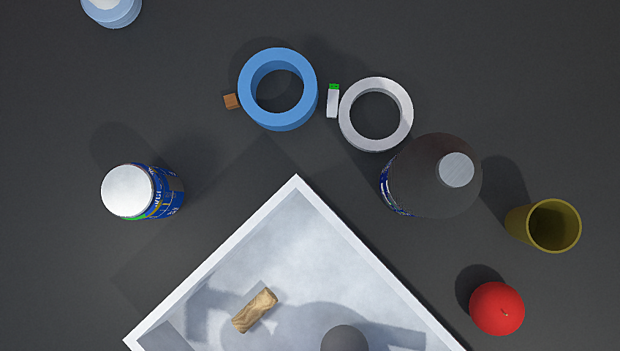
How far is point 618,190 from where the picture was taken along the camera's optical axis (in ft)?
2.401

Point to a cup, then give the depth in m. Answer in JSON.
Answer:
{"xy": [545, 225], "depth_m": 0.705}

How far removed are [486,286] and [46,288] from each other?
0.640m

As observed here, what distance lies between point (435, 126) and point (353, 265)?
0.779 feet

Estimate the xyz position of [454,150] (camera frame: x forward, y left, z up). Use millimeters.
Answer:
(477, -135, 24)

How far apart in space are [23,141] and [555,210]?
775 millimetres

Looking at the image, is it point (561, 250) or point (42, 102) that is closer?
point (561, 250)

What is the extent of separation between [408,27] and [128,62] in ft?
1.406

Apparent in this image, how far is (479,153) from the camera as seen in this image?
74.6 cm

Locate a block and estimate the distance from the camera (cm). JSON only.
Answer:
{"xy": [231, 101], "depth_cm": 75.2}

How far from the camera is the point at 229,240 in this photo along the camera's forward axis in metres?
0.637

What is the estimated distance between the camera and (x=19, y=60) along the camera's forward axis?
31.21 inches

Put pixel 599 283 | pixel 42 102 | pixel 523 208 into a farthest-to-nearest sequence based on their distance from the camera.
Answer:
pixel 42 102 → pixel 599 283 → pixel 523 208

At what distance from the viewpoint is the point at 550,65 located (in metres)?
0.748

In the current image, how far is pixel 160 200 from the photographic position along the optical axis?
0.664 meters

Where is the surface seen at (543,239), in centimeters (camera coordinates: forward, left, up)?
(68.8, -31.5, -8.6)

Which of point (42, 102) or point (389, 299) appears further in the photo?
point (42, 102)

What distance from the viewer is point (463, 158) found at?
0.439 meters

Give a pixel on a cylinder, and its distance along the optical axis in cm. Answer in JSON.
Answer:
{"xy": [254, 310], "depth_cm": 71.9}

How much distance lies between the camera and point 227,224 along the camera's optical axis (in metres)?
0.759
